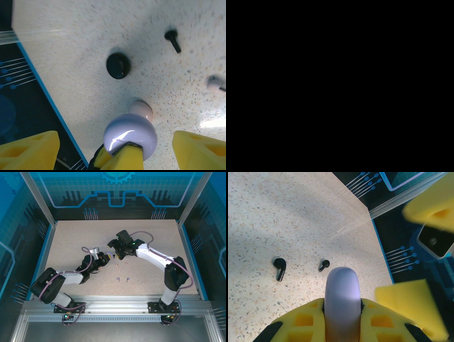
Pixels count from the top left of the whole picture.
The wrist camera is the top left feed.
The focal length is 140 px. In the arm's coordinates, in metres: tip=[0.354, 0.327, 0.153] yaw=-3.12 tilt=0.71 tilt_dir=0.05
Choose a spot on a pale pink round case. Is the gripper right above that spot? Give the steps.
Pale pink round case: pixel (141, 110)
Going straight down, the gripper lands at: (184, 73)
Error right in the picture ≈ -0.051 m
Error up in the picture ≈ -0.078 m
Picture right, in the arm's axes = (cos(yaw), sin(yaw)) = (cos(-3.12), sin(-3.12)) = (-1.000, -0.022)
Picture up, in the arm's axes = (-sin(yaw), cos(yaw)) = (0.022, -1.000)
Move = error right × picture right + error up × picture up = -0.051 × (-1.000, -0.022) + (-0.078) × (0.022, -1.000) = (0.049, 0.079) m
Target = tip + move = (0.354, 0.327) + (0.049, 0.079) = (0.403, 0.406) m
Length of the move = √(0.049² + 0.079²) = 0.093 m
Lined up (within 0.02 m)? 0.093 ≥ 0.02, so no
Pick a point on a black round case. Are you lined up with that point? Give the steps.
Black round case: pixel (118, 65)
Going straight down, the gripper lands at: (184, 73)
Error right in the picture ≈ -0.103 m
Error up in the picture ≈ -0.006 m (as if seen from straight overhead; perspective puts the point's pixel above the landing spot)
Picture right, in the arm's axes = (cos(yaw), sin(yaw)) = (cos(-3.12), sin(-3.12)) = (-1.000, -0.022)
Picture up, in the arm's axes = (-sin(yaw), cos(yaw)) = (0.022, -1.000)
Move = error right × picture right + error up × picture up = -0.103 × (-1.000, -0.022) + (-0.006) × (0.022, -1.000) = (0.103, 0.008) m
Target = tip + move = (0.354, 0.327) + (0.103, 0.008) = (0.457, 0.335) m
Length of the move = √(0.103² + 0.008²) = 0.103 m
Lined up (within 0.02 m)? 0.103 ≥ 0.02, so no
